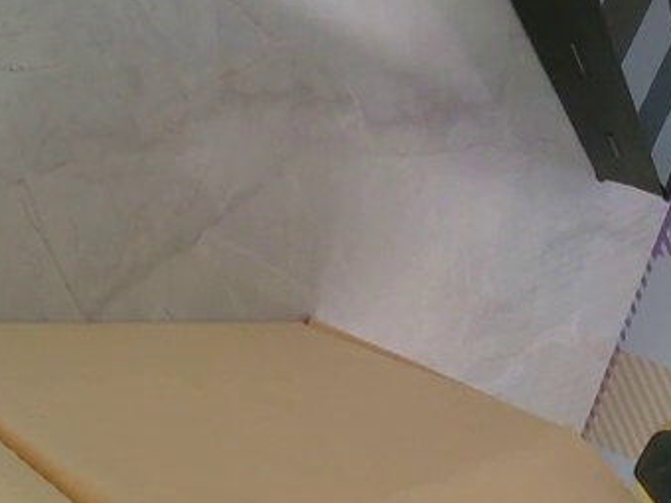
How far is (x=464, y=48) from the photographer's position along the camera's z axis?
0.296 metres

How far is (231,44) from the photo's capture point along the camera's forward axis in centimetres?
21.1

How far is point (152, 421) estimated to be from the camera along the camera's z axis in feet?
0.499

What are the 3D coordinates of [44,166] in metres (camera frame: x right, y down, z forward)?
(-0.065, -0.018, 0.180)

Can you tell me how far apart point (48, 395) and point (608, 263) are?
43.5 cm

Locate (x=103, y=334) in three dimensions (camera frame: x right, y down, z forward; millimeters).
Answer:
(-58, 21, 198)

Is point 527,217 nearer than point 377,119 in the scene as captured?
No

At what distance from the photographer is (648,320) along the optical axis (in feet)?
2.122

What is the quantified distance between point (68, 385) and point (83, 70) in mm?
71

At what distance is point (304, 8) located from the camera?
0.746ft

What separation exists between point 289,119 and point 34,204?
82mm

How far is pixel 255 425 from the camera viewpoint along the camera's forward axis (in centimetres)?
16.6

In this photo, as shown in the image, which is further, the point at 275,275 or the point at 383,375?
the point at 275,275

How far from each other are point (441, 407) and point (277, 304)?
7.2 cm

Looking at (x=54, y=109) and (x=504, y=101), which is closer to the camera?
(x=54, y=109)

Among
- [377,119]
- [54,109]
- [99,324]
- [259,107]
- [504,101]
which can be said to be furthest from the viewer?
[504,101]

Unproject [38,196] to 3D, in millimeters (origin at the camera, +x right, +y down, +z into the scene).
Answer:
(-67, -12, 181)

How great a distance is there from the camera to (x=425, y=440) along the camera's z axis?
0.182 meters

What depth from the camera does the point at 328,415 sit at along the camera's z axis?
18.4 cm

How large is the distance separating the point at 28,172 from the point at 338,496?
0.100 m

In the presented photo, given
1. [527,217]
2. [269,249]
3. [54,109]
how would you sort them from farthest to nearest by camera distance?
[527,217]
[269,249]
[54,109]

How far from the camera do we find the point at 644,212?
0.532 metres

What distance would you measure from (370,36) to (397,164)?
0.051m
